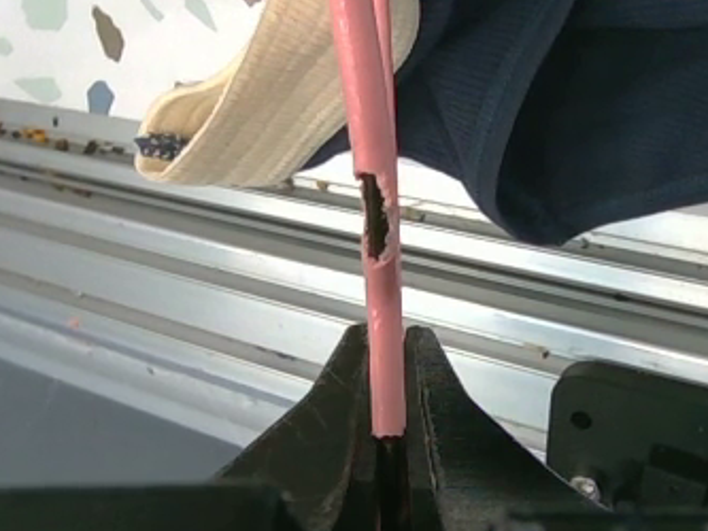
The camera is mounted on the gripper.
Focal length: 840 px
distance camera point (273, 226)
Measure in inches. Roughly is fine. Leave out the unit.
12
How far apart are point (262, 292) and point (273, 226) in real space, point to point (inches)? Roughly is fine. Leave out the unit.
1
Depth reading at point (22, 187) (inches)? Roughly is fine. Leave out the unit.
14
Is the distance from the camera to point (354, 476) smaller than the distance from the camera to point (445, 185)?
yes
